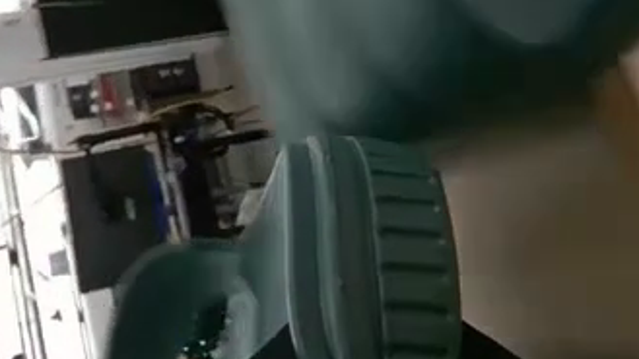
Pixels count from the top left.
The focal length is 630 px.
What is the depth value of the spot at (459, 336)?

About 85 mm.

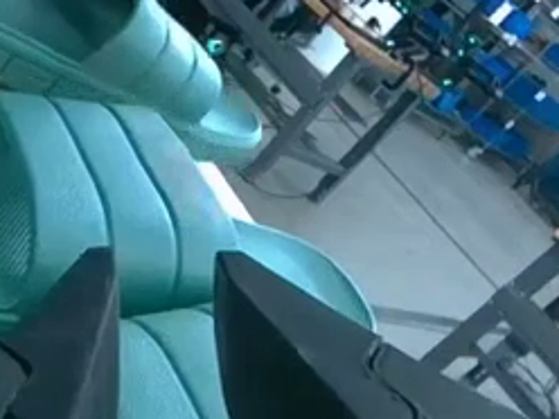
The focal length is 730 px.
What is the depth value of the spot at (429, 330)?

About 3617 mm.

